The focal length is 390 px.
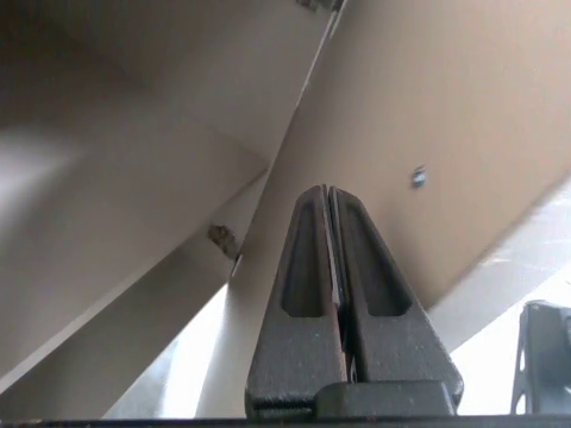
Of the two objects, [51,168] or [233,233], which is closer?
[51,168]

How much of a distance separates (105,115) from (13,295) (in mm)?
253

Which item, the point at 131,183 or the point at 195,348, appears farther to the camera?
the point at 195,348

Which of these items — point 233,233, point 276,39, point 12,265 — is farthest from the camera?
point 233,233

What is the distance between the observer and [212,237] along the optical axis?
63.9cm

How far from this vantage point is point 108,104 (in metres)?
0.493

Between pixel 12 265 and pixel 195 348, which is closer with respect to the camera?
pixel 12 265

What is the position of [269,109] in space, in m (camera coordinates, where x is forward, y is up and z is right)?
(0.482, 0.129, -0.020)

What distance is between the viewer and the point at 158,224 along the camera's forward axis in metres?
0.400

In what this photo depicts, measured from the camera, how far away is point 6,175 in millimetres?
369

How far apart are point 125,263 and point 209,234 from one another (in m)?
0.284

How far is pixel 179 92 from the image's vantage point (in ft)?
1.725

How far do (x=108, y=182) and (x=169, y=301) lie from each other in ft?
0.961

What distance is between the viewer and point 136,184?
0.423 m

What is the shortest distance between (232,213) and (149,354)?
0.788ft

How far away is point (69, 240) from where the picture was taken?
0.349m

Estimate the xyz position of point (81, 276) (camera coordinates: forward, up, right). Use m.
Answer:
(0.330, -0.053, -0.172)

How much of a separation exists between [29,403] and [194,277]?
290 millimetres

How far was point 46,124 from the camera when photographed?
431 mm

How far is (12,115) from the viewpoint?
1.385 ft

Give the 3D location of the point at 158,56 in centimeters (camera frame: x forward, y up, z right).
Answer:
(50.9, 20.5, -16.5)

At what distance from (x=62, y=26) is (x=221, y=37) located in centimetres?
25.9

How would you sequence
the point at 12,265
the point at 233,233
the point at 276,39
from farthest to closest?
the point at 233,233 > the point at 276,39 > the point at 12,265
